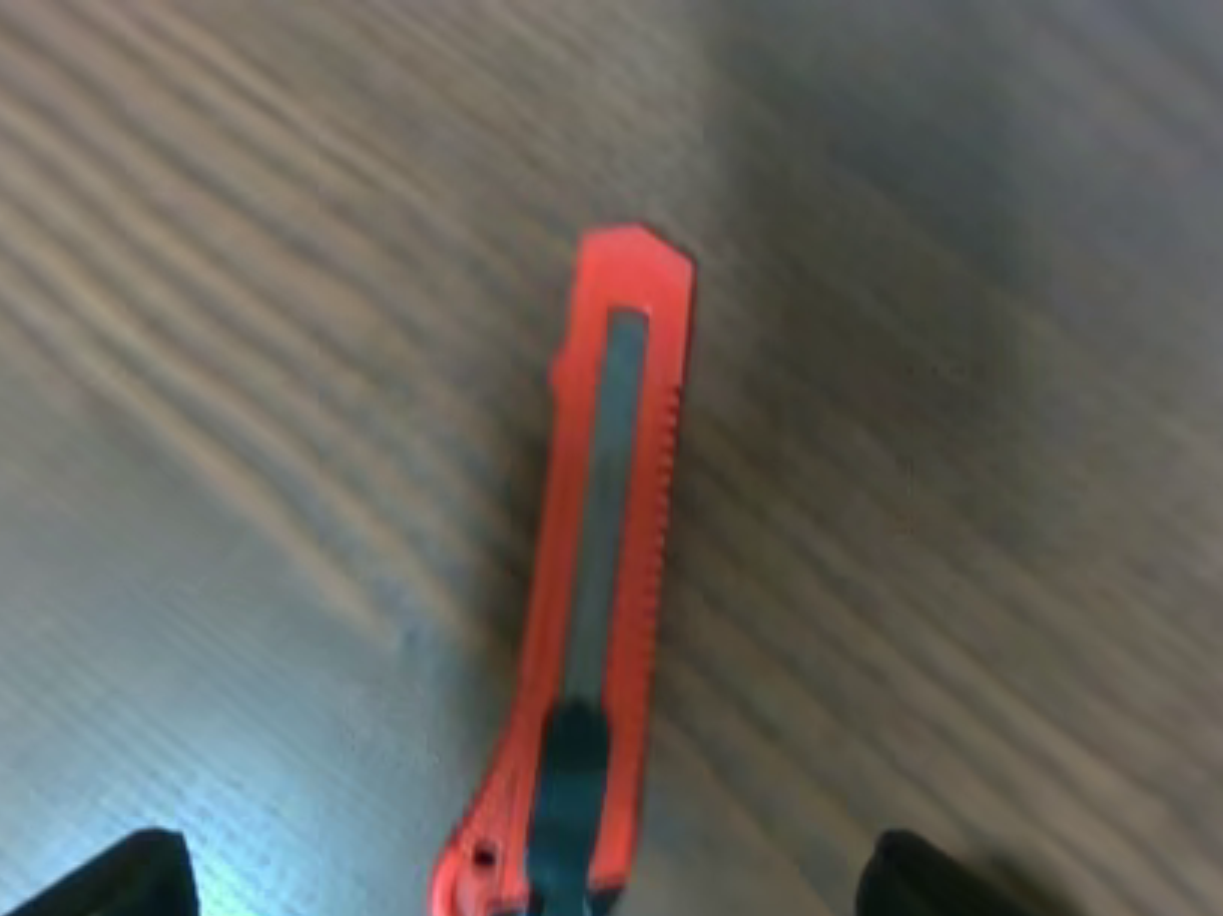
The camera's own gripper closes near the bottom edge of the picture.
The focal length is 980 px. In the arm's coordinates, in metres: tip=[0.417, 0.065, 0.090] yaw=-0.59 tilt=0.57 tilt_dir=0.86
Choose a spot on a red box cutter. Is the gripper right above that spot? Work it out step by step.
Red box cutter: pixel (533, 866)
Spot straight below the gripper: (474, 765)
Gap right in the picture ≈ 0.011 m
Gap up in the picture ≈ -0.017 m
Picture right, in the arm's axes = (cos(yaw), sin(yaw)) = (cos(-0.59), sin(-0.59)) = (0.831, -0.556)
Picture up, in the arm's axes = (-sin(yaw), cos(yaw)) = (0.556, 0.831)
Move = gap right · picture right + gap up · picture up = 0.011 · (0.831, -0.556) + (-0.017) · (0.556, 0.831) = (0.000, -0.020) m
New position = tip + move = (0.417, 0.065) + (0.000, -0.020) = (0.417, 0.045) m
Length of the move = √(0.000² + (-0.020)²) = 0.02000 m
Lined up (within 0.02 m)? 0.02000 ≥ 0.02, so no
